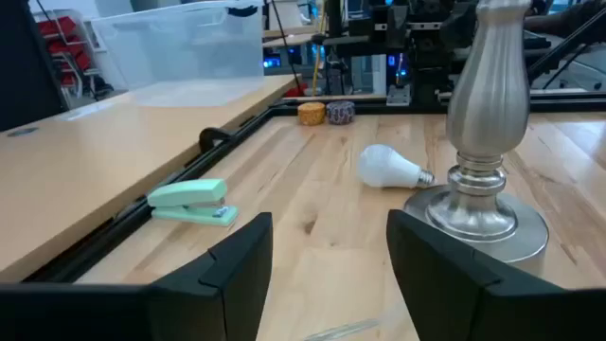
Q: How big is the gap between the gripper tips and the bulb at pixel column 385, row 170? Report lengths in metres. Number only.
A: 0.293
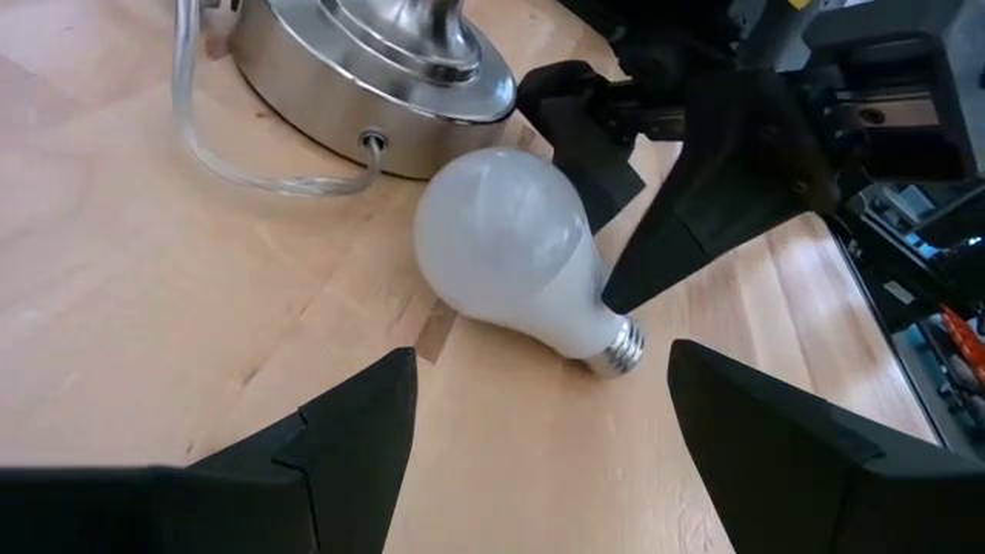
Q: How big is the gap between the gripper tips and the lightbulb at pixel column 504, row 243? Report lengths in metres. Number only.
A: 0.053
